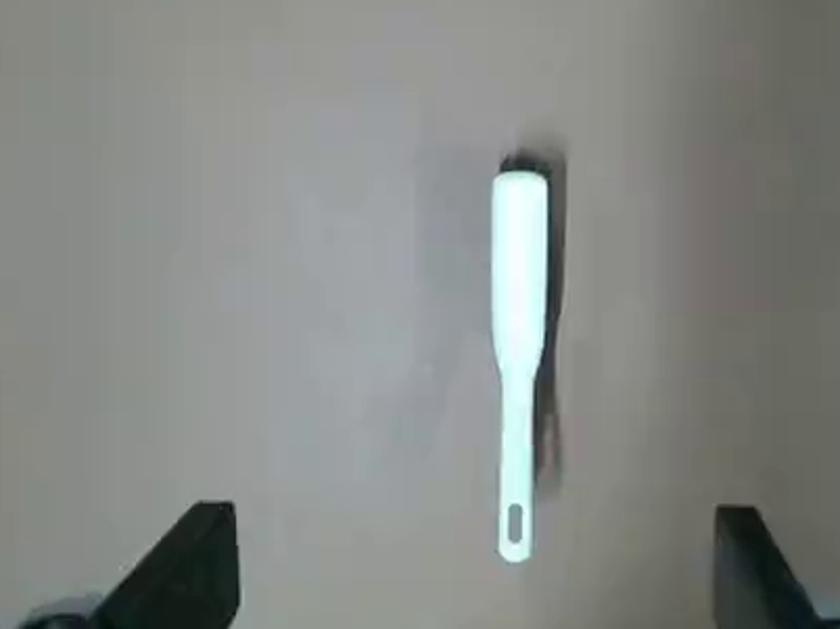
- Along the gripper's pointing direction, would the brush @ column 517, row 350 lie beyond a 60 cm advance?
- No
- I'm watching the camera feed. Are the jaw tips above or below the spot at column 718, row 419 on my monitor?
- Below
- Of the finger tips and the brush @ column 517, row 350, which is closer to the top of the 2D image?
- The brush @ column 517, row 350
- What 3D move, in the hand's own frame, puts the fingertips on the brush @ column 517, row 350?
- 0.4 cm left, 7.0 cm down and 41.8 cm forward
